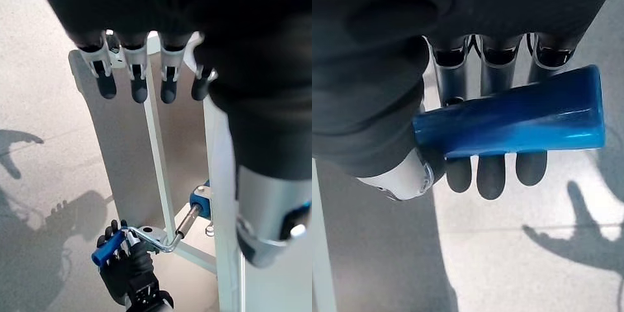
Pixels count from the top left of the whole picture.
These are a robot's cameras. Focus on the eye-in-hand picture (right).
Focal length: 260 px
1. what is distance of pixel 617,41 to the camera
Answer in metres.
0.425 m
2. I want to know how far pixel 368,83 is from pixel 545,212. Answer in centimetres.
45.1 cm
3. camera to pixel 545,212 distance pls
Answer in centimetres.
46.1 cm
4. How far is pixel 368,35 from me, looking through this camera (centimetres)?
4.7 cm
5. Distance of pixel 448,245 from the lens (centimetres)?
52.4 cm
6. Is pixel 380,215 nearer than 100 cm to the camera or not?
yes
